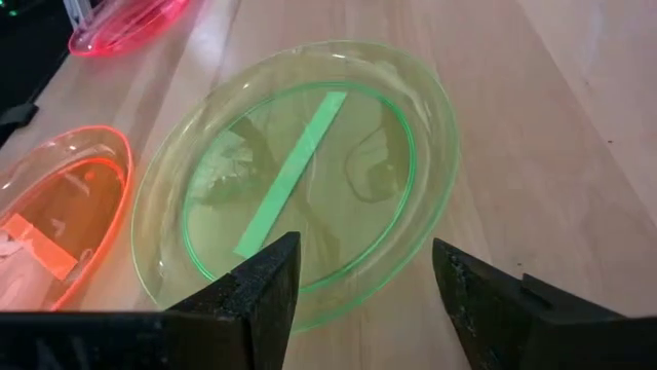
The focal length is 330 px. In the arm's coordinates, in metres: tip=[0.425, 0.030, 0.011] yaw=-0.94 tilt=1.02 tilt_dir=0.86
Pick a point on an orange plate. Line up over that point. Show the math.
Orange plate: at (67, 185)
Spot straight below the gripper: (375, 263)
Gap right in the picture ≈ -0.205 m
Gap up in the picture ≈ 0.083 m
Picture right, in the arm's axes = (cos(yaw), sin(yaw)) = (cos(-0.94), sin(-0.94)) = (0.590, -0.808)
Picture up, in the arm's axes = (-sin(yaw), cos(yaw)) = (0.808, 0.590)
Move = gap right × picture right + gap up × picture up = -0.205 × (0.590, -0.808) + 0.083 × (0.808, 0.590) = (-0.054, 0.215) m
Target = tip + move = (0.425, 0.030) + (-0.054, 0.215) = (0.371, 0.245) m
Length of the move = √((-0.054)² + 0.215²) = 0.222 m
Lined up before the move (within 0.02 m)? 0.222 ≥ 0.02, so no
